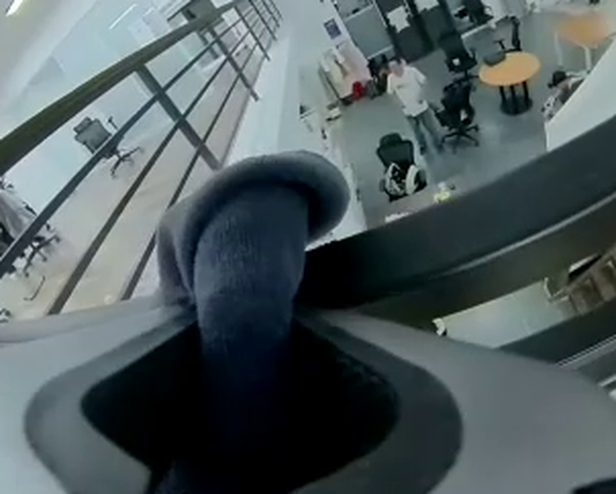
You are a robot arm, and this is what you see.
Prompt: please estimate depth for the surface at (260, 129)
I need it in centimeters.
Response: ~218 cm

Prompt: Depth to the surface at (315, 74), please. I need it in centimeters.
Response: ~741 cm

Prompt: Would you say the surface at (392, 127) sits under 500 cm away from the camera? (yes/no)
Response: no

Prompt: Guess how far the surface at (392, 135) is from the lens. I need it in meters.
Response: ~4.32 m

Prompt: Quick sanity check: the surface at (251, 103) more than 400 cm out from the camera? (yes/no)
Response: no

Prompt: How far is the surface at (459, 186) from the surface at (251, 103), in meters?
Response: ~2.97 m

